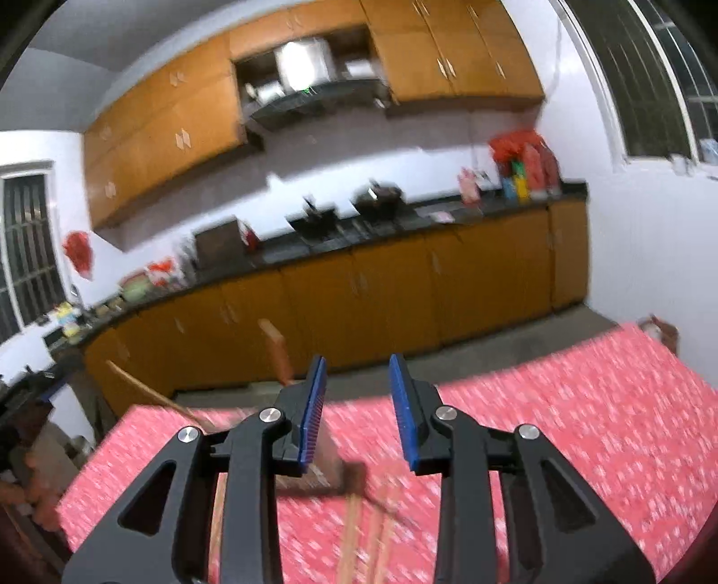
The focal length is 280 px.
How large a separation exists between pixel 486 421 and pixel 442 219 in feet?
3.976

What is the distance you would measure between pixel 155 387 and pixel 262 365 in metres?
0.864

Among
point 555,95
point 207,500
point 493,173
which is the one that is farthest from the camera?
point 493,173

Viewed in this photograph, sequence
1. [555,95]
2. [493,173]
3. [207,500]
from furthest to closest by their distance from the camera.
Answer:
1. [493,173]
2. [555,95]
3. [207,500]

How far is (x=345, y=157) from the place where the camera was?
1749 millimetres

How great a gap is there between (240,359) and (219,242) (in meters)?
0.889

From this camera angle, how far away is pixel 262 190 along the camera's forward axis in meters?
1.810

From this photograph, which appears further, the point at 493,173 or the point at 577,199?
the point at 493,173

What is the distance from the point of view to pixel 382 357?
156.9cm

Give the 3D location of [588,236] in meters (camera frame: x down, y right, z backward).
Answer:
(-0.361, 1.513, -1.329)

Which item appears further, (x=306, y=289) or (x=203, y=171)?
(x=203, y=171)

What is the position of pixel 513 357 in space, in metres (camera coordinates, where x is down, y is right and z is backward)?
(0.361, 0.853, -1.331)

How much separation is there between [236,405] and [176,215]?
1.553 m

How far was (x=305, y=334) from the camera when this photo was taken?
1511mm

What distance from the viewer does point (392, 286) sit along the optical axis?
1430 mm

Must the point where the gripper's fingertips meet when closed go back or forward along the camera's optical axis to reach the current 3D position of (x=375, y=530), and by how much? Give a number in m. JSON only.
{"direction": "forward", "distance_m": 0.092}

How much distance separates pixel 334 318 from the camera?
58.38 inches

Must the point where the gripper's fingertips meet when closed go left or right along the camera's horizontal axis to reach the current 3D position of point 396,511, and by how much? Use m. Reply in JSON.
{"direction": "right", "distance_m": 0.042}

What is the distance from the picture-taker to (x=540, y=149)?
138.0cm

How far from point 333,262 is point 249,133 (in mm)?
1024

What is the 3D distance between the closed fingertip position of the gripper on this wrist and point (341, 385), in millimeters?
1489

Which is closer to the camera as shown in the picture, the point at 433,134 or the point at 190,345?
the point at 190,345

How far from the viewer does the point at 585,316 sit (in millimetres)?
1406

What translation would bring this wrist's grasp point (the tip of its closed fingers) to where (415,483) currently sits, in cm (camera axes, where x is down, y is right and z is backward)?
(19.7, 6.9, -14.5)

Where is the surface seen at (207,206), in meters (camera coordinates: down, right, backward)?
(-0.652, -1.156, -1.834)

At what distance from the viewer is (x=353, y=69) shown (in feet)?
5.050

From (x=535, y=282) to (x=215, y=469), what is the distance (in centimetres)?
175.6
